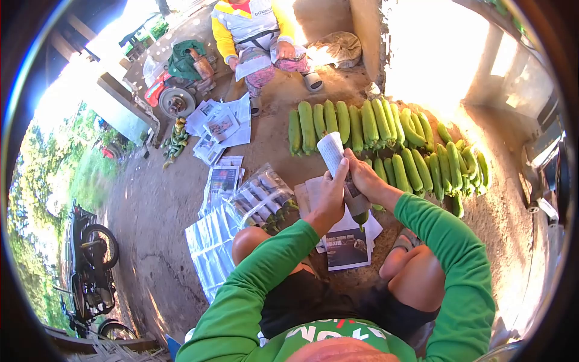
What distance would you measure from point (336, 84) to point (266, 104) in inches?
18.73

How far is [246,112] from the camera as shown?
111.7 centimetres

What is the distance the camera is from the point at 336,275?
0.739m

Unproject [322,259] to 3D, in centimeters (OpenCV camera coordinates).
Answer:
(14.9, 33.5, 77.2)

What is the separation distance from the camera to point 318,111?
2.863 feet

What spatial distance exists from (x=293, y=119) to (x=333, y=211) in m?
0.664

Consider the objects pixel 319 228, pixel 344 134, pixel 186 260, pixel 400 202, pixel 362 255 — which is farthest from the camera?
pixel 186 260

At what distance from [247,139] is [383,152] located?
0.755 meters

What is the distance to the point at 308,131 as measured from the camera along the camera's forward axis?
0.857 metres

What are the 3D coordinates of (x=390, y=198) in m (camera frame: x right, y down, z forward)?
(0.207, 0.028, 0.338)

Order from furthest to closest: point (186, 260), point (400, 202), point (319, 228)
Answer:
point (186, 260)
point (319, 228)
point (400, 202)

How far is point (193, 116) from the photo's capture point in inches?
50.84

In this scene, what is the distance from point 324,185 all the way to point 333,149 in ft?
0.285

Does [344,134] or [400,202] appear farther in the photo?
[344,134]

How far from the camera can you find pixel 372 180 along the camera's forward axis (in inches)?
14.50

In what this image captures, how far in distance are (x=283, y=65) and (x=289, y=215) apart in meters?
0.724

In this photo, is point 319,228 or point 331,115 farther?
point 331,115

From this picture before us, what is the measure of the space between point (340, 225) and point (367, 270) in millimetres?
245

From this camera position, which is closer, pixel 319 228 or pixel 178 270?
pixel 319 228

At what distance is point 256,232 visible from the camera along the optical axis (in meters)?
0.445

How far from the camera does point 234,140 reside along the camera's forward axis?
1080mm

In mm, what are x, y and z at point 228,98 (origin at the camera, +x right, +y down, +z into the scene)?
(-449, -637, 1222)

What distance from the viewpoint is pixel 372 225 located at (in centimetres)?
73.6
